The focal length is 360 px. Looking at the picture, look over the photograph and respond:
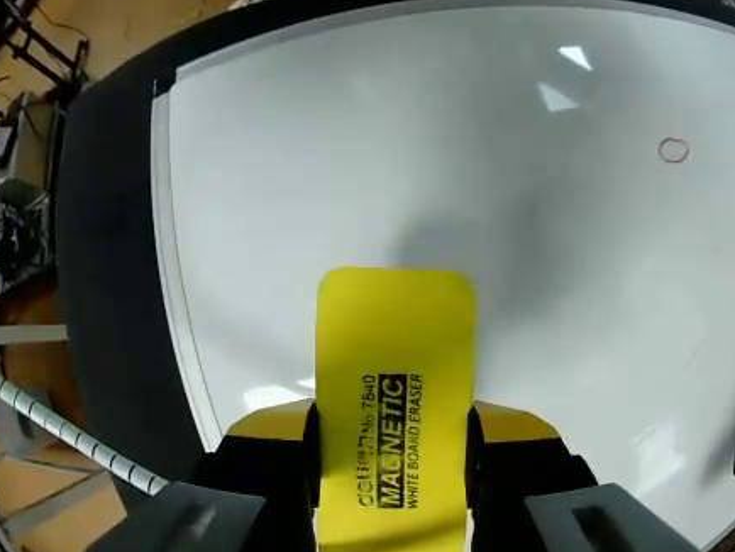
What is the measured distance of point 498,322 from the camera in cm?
19.2

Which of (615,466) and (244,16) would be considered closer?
(615,466)

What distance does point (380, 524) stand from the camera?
0.087m

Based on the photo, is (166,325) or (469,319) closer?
(469,319)

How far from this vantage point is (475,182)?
19.7 cm

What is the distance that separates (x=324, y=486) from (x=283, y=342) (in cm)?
11.8

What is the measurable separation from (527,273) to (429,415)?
0.435 ft

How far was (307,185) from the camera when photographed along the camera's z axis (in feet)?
0.672

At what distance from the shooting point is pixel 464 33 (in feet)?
0.669

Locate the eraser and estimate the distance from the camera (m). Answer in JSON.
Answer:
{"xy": [395, 412], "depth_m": 0.091}

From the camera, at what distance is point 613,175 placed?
0.190m

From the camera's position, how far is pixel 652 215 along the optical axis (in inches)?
7.33

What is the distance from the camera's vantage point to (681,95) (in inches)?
7.36

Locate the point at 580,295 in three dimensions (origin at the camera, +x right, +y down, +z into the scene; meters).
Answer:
(0.128, 0.014, 0.189)

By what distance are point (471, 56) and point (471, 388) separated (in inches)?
8.47

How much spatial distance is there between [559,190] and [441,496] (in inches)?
7.29

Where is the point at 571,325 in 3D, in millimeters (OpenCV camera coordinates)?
(121, 32, 188)

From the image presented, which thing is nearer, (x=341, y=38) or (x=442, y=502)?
(x=442, y=502)
